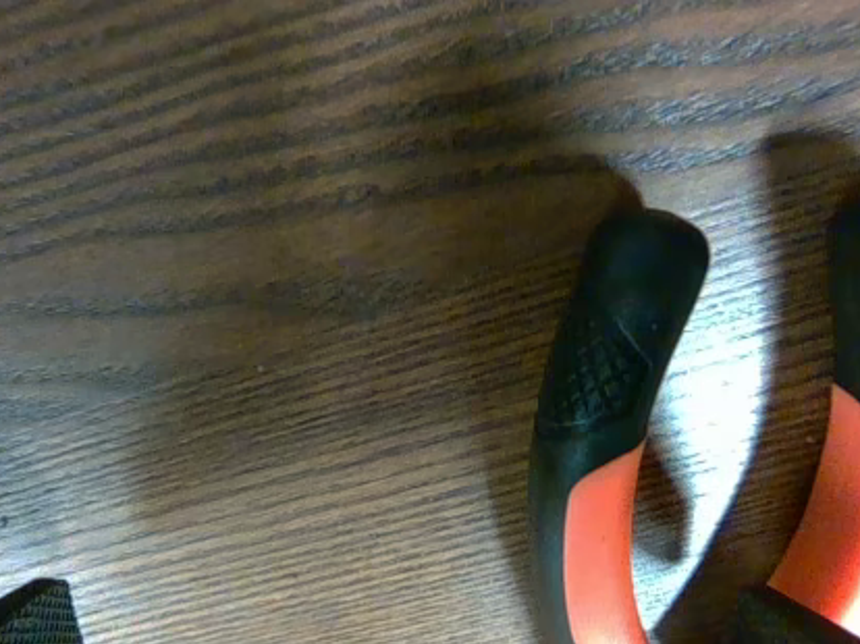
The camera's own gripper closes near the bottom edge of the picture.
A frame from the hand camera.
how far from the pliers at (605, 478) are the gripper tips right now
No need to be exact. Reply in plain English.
That's about 4 cm.
